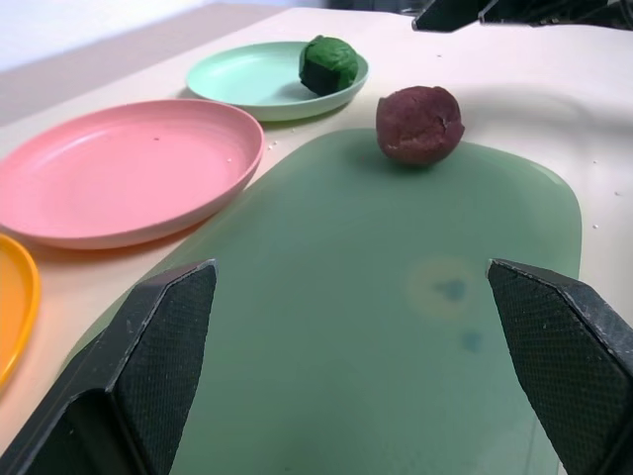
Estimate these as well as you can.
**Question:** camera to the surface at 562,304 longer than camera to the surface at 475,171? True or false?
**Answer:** false

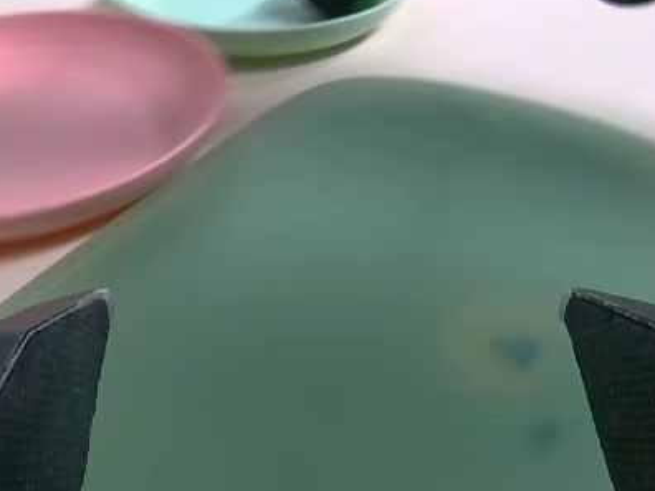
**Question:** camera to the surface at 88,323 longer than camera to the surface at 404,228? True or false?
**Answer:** false

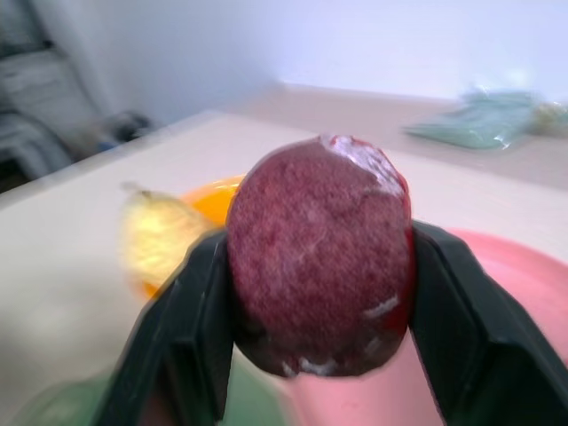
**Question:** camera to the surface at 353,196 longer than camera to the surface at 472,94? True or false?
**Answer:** false

